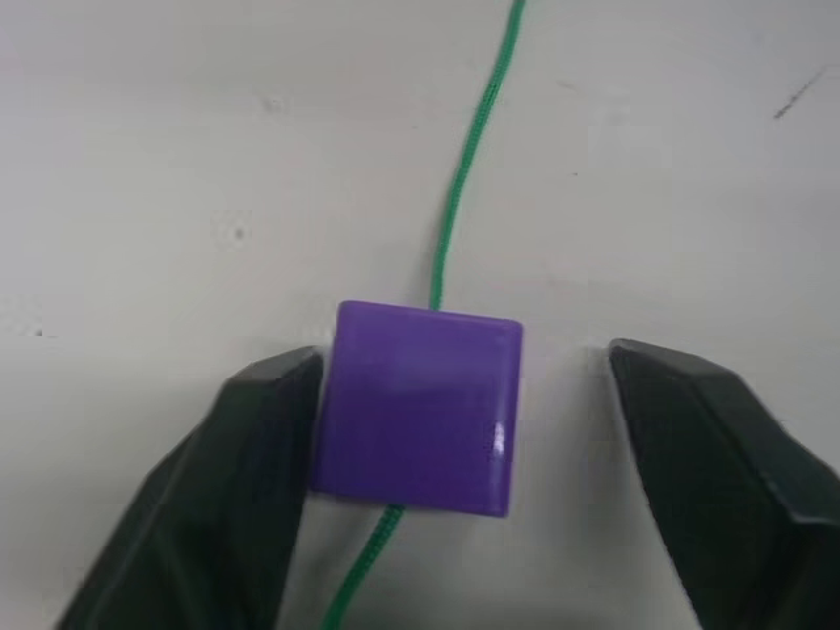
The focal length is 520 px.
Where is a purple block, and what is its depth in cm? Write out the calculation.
Location: (420, 408)
Edges: (408, 506), (432, 312)
Apparent size = sqrt((432 - 408)^2 + (506 - 312)^2) = 195 px
Physical size: about 3.1 cm
Distance from the camera = focal length * physical size / apparent size = 520 * 3.1 / 195 = 8.3 cm
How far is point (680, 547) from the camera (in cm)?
7.6
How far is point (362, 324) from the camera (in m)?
0.085
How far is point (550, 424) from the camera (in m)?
0.101
